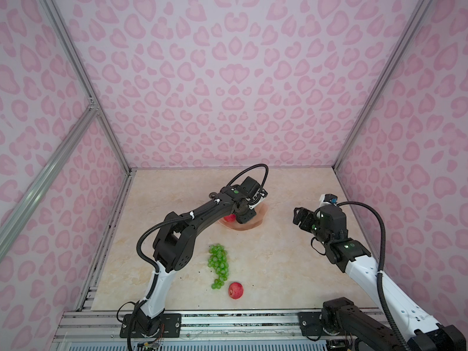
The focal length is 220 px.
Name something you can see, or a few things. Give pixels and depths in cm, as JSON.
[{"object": "green fake grape bunch", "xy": [218, 260], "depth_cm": 85.0}, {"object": "red fake apple", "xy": [236, 291], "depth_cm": 77.7}, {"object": "aluminium corner frame post", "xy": [73, 50], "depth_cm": 78.7}, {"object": "aluminium front base rail", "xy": [72, 325], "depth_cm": 76.3}]
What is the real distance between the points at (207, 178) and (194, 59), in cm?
56.3
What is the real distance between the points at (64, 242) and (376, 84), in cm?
136.9
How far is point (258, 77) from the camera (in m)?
0.90
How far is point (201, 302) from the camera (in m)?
0.80
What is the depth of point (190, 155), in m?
1.21
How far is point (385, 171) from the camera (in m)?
0.92
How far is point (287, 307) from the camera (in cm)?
79.2
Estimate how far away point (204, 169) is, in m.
1.24
